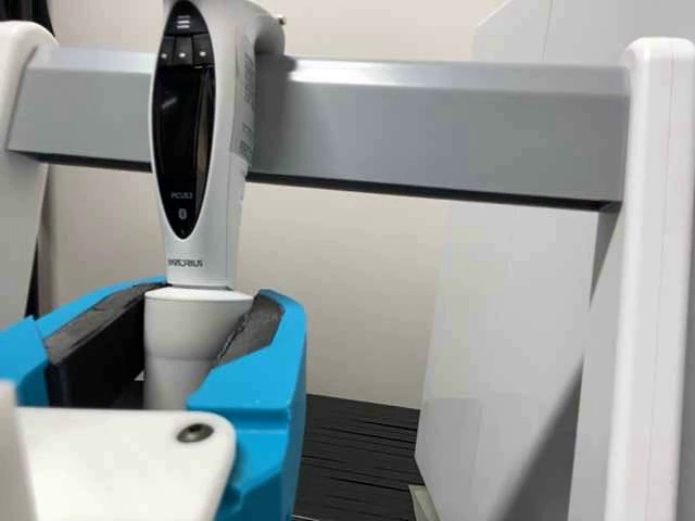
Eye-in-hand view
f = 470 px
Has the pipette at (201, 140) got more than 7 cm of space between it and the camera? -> yes
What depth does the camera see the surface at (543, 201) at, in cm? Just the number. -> 17.5
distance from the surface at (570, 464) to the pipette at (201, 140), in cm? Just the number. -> 23.3
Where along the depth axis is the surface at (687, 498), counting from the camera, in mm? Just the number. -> 177
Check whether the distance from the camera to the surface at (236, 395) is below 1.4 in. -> no
